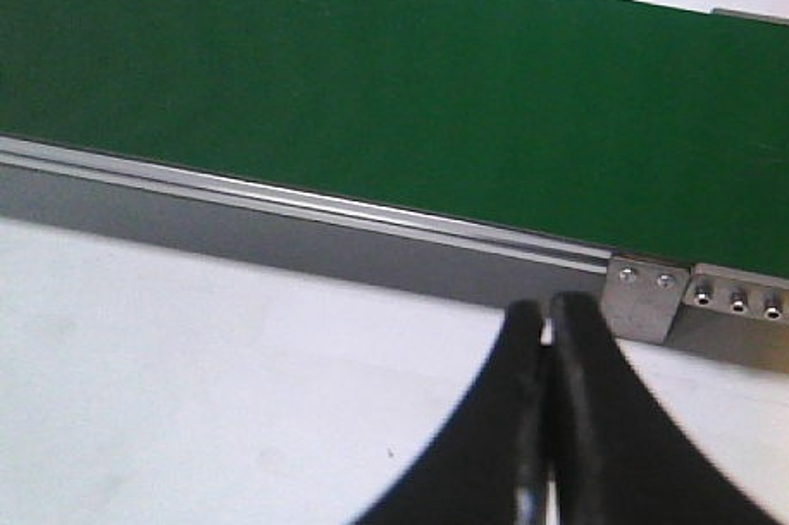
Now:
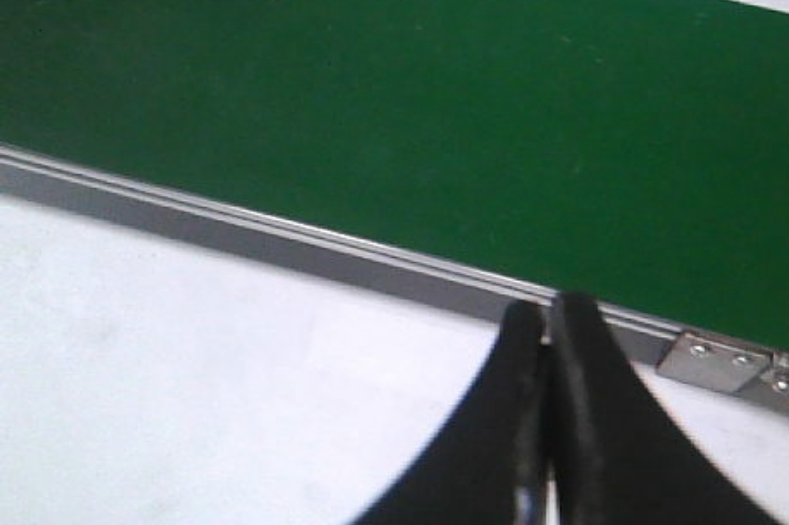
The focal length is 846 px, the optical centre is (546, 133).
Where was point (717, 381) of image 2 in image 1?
[650, 325]
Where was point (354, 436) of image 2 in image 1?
[308, 403]
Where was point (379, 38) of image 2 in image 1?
[330, 36]
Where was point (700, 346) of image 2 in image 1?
[627, 269]
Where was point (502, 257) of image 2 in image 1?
[446, 203]
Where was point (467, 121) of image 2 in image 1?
[411, 97]
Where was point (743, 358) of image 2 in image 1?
[666, 276]
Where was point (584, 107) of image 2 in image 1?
[515, 84]
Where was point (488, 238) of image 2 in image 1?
[433, 188]
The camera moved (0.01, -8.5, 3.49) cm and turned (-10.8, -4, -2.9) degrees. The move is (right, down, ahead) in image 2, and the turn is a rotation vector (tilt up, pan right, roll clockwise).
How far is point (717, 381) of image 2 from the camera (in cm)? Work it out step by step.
Same point in image 1: (650, 325)
Lens distortion: small
Corrected for the turn = (650, 325) rotated by (10.8, 4, 2.9) degrees = (702, 170)
Shift in y = 170 - 381 = -211 px
Pixels from centre = 170 - 133 = 37 px
Depth = (focal length * move down - pixels from centre * move ahead) / shift = (846 * (-8.5) - 37 * 3.49) / (-211) = (-7191 - 129.13) / (-211) = -7320.13 / (-211) = 34.7 cm
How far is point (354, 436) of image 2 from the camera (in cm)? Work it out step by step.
Same point in image 1: (308, 403)
Lens distortion: small
Corrected for the turn = (308, 403) rotated by (10.8, 4, 2.9) degrees = (370, 222)
Shift in y = 222 - 436 = -214 px
Pixels from centre = 222 - 133 = 89 px
Depth = (focal length * move down - pixels from centre * move ahead) / shift = (846 * (-8.5) - 89 * 3.49) / (-214) = (-7191 - 310.61) / (-214) = -7501.61 / (-214) = 35.1 cm
